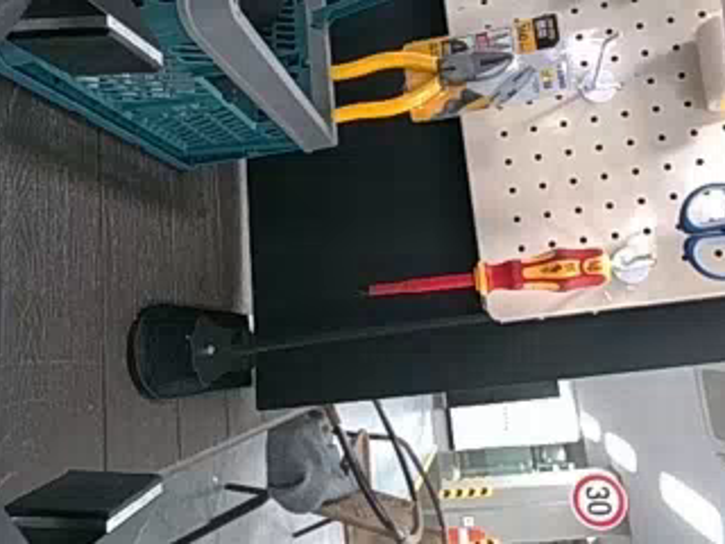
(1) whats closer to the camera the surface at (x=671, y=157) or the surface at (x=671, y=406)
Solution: the surface at (x=671, y=157)
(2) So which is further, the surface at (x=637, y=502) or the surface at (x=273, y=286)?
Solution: the surface at (x=637, y=502)
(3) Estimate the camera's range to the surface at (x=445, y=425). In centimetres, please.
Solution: about 460.2 centimetres
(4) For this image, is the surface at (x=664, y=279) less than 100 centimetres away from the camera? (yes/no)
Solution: yes
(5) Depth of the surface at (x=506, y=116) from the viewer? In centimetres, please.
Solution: about 47.7 centimetres
